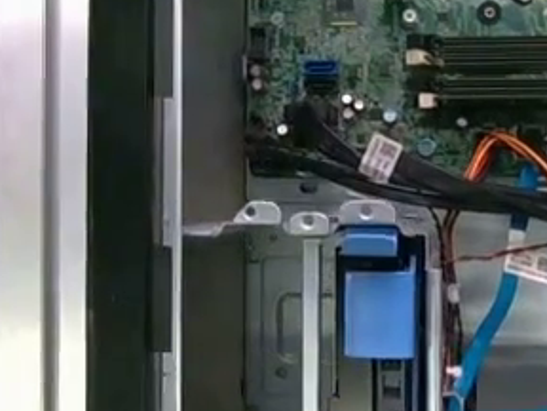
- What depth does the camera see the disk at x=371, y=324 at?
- 23.2 cm, roughly.
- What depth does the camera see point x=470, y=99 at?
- 34.9 cm, roughly.
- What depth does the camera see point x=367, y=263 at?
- 23.4 cm, roughly.
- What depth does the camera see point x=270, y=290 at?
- 39.8 cm, roughly.
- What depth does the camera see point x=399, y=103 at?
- 36.6 cm, roughly.
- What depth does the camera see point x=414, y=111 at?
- 36.4 cm, roughly.
